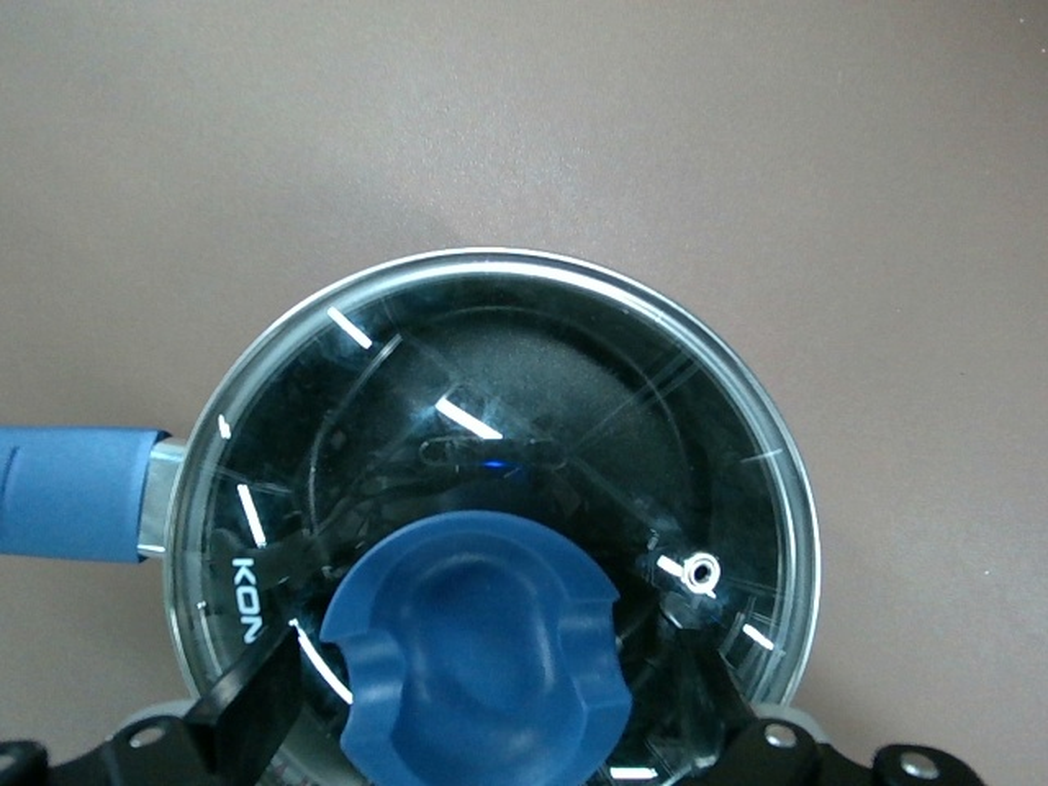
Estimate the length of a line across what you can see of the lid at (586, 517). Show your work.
Real size ≈ 17.1 cm
Endpoints: (174, 517), (813, 517)
Size in pixels = 813 - 174 = 639 px
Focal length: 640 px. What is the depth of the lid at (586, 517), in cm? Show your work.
Depth = focal length * real size / size in pixels = 640 * 17.1 / 639 = 17.1 cm
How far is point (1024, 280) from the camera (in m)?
0.245
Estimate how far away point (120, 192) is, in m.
0.242
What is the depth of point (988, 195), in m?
0.242
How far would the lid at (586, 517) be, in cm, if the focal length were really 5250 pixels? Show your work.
Depth = focal length * real size / size in pixels = 5250 * 17.1 / 639 = 140.5 cm
